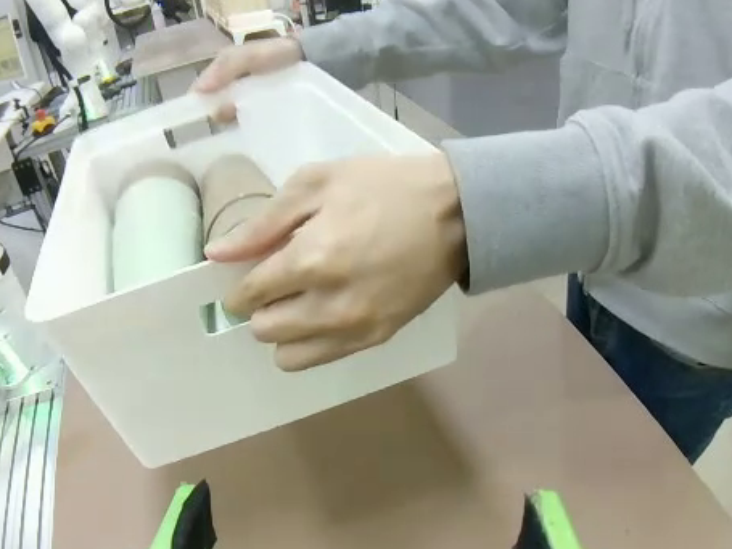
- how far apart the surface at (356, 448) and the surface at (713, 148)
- That's roughly 40.5 cm.
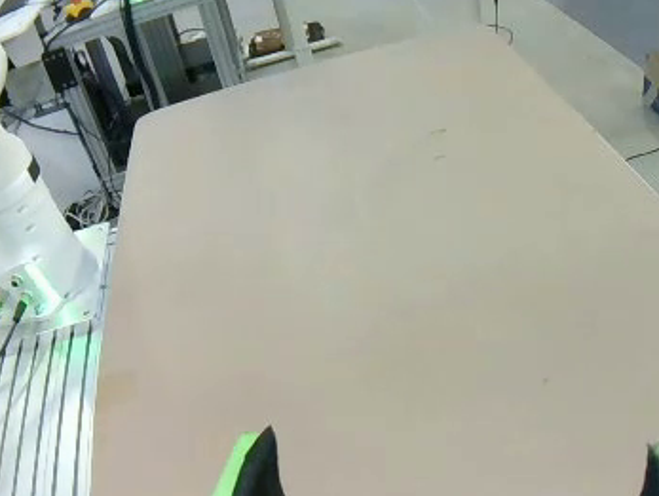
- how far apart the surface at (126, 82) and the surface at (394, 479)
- That's roughly 304.4 cm.
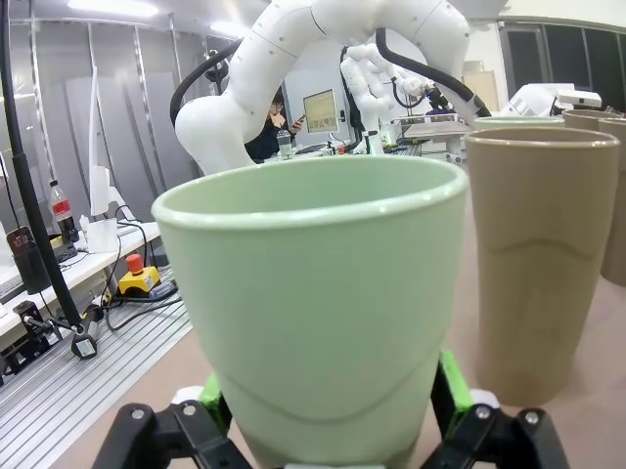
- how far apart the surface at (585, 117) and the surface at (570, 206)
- That's roughly 30.2 cm.
